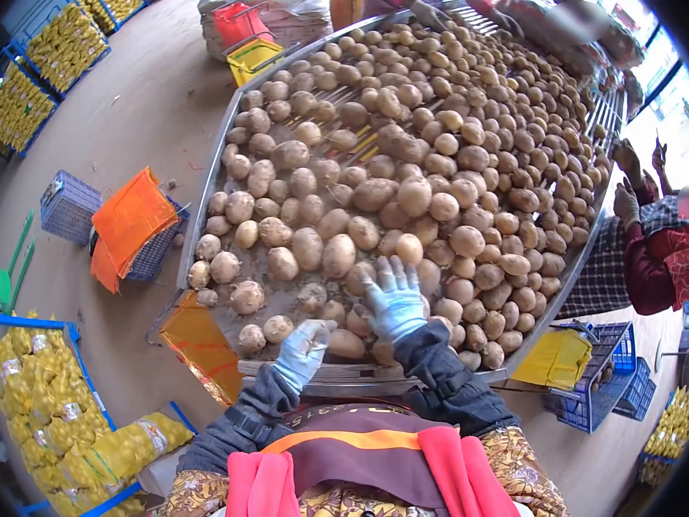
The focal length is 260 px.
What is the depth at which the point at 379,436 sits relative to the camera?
0.24 meters

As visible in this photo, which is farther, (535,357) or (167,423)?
(167,423)

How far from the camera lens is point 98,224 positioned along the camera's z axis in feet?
3.28

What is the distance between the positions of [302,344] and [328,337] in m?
0.04

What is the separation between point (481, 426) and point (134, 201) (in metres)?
1.58

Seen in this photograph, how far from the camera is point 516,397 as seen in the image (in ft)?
4.09

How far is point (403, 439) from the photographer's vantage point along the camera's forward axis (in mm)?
236

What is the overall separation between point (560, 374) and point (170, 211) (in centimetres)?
176.0

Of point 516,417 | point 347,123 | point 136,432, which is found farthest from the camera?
point 136,432

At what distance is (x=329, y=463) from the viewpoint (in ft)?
0.60

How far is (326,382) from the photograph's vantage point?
462 mm

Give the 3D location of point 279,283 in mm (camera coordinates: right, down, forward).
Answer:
(-142, 54, 561)

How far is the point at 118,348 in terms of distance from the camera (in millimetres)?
1261

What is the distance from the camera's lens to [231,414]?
316mm

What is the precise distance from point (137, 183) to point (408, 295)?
146.1 cm

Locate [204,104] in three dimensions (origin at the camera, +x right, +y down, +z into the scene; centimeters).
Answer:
(-111.7, -125.9, 164.8)

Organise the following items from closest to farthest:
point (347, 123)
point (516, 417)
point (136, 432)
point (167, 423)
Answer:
1. point (516, 417)
2. point (347, 123)
3. point (136, 432)
4. point (167, 423)

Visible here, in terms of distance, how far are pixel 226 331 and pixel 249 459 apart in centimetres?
39.8

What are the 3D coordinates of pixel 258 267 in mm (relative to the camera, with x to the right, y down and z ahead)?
(-190, 20, 565)

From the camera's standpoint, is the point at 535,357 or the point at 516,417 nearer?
the point at 516,417

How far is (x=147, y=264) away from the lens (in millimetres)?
1177

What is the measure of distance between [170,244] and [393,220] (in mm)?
1365
